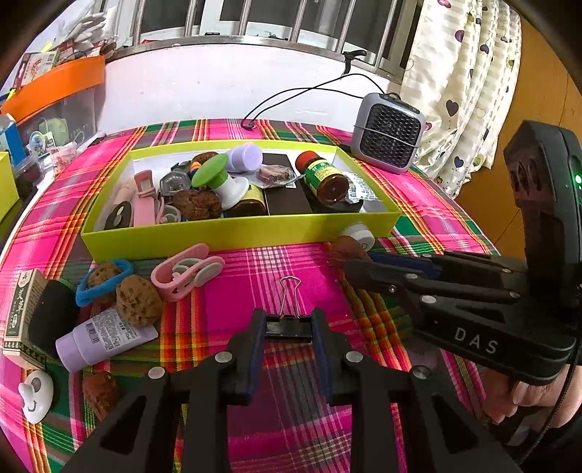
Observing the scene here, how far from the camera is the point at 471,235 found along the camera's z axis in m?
0.282

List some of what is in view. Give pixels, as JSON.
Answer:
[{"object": "metal window ledge", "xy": [218, 40]}]

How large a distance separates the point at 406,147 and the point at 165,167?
373 mm

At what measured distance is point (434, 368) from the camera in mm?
127

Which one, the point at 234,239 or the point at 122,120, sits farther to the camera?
the point at 122,120

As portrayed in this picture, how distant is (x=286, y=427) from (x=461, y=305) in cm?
10.6

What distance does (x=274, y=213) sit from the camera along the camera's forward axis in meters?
0.167

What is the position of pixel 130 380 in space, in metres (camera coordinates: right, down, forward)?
(-0.093, 0.073, 0.091)

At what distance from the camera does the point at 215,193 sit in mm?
153

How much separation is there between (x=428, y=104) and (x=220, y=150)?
638mm

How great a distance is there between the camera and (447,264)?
0.413ft

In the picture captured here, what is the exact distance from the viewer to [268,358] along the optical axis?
121 millimetres

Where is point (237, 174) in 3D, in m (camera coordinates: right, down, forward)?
(-0.043, -0.068, 0.176)

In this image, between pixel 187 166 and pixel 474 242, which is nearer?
pixel 187 166

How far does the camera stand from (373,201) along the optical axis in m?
0.211

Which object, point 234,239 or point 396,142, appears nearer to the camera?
point 234,239

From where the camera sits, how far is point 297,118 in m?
0.566

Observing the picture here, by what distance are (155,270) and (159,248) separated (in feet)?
0.085
